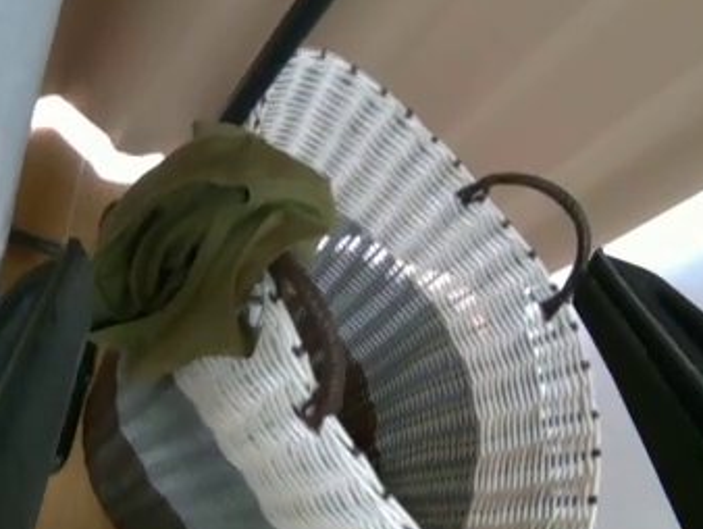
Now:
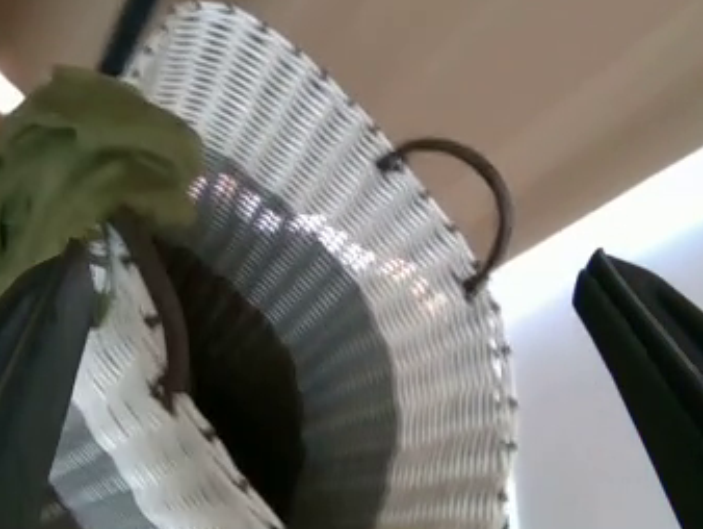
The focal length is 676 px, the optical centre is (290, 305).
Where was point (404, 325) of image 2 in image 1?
[481, 343]
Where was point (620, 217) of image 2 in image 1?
[661, 232]
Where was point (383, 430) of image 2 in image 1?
[461, 439]
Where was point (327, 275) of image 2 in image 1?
[403, 296]
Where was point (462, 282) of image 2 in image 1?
[540, 302]
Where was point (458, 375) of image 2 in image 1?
[537, 388]
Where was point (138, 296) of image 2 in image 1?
[285, 329]
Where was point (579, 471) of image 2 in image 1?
[628, 473]
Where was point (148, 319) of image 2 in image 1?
[295, 349]
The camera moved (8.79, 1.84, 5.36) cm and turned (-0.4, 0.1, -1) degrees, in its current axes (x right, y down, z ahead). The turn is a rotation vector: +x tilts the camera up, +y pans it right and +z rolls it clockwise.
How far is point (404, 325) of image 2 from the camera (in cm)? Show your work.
Same point in image 1: (481, 343)
Lens distortion: small
Without the rotation = (481, 343) rotated by (0.4, -0.1, 1) degrees = (479, 342)
Shift in x = 479 - 404 = 75 px
Pixels from centre = 479 - 290 = 189 px
Depth = (focal length · move right - pixels from centre · move ahead) / shift = (676 · 8.79 - 189 · 5.36) / 75 = (5942.04 - 1013.04) / 75 = 4929 / 75 = 65.7 cm
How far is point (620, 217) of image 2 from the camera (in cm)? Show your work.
Same point in image 1: (661, 232)
Lens distortion: small
Without the rotation = (661, 232) rotated by (0.4, -0.1, 1) degrees = (661, 234)
Shift in x = 661 - 620 = 41 px
Pixels from centre = 661 - 290 = 371 px
Depth = (focal length · move right - pixels from centre · move ahead) / shift = (676 · 8.79 - 371 · 5.36) / 41 = (5942.04 - 1988.56) / 41 = 3953.48 / 41 = 96.4 cm
